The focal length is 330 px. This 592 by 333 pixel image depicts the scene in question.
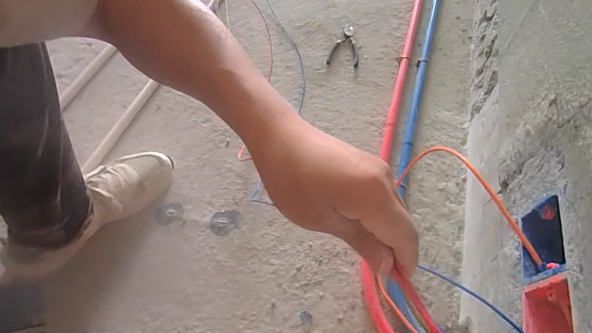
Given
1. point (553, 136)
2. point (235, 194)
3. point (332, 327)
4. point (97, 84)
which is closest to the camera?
point (553, 136)

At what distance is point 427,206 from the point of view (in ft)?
2.034

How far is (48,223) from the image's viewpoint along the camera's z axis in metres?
0.503

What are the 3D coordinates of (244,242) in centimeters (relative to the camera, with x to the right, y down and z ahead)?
(-9.2, 13.7, 61.3)

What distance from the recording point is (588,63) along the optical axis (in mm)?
318

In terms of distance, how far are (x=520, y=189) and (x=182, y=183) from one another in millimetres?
584

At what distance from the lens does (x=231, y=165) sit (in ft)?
2.316

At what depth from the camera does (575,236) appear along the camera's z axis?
282mm

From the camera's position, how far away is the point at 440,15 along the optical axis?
3.005 ft

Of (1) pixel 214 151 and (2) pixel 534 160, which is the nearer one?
(2) pixel 534 160

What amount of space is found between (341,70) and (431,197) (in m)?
0.387

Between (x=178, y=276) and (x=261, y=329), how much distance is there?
16.9 centimetres

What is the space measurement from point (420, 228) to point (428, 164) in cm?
13.9

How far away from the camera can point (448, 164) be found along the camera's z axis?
66.7cm

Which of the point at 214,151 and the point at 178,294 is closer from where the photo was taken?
the point at 178,294

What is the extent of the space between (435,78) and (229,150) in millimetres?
519

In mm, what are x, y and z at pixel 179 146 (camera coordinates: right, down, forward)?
(-249, -43, 727)

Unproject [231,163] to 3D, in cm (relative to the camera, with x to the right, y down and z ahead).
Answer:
(-13.4, -0.8, 70.7)

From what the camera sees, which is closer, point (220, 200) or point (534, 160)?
point (534, 160)

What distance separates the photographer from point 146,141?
0.741m

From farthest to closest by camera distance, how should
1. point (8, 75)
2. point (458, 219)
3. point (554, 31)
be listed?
point (458, 219) → point (554, 31) → point (8, 75)

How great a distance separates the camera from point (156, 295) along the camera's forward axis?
567 millimetres

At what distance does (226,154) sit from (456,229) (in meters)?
0.479
